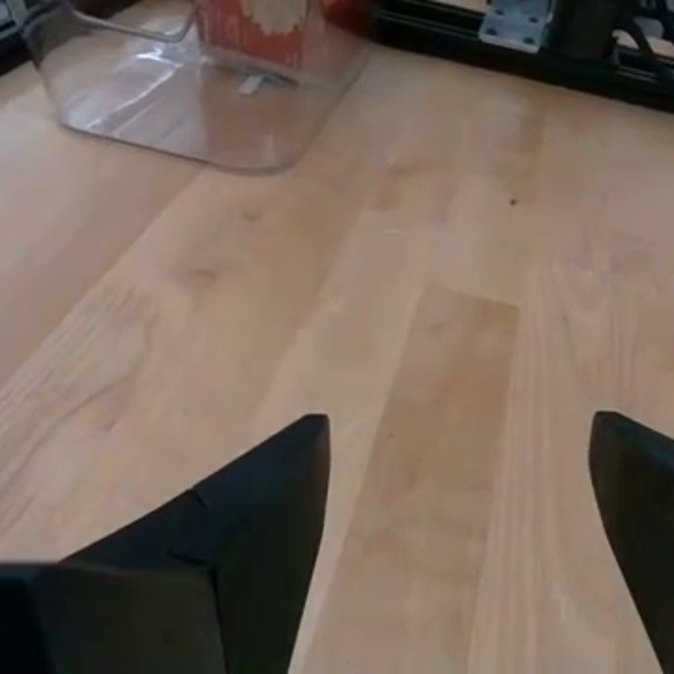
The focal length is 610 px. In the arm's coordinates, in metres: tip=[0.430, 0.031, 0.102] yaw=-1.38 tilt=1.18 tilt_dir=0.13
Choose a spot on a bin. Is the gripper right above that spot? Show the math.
Bin: pixel (178, 94)
Where the gripper would land: (391, 660)
Gap right in the image ≈ -0.148 m
Gap up in the image ≈ 0.327 m
Image right, in the arm's axes = (cos(yaw), sin(yaw)) = (cos(-1.38), sin(-1.38)) = (0.190, -0.982)
Image up, in the arm's axes = (-sin(yaw), cos(yaw)) = (0.982, 0.190)
Move = gap right · image right + gap up · image up = -0.148 · (0.190, -0.982) + 0.327 · (0.982, 0.190) = (0.293, 0.207) m
Goal = tip + move = (0.430, 0.031) + (0.293, 0.207) = (0.723, 0.238) m
Length of the move = √(0.293² + 0.207²) = 0.359 m
Lined up (within 0.02 m)? 0.359 ≥ 0.02, so no
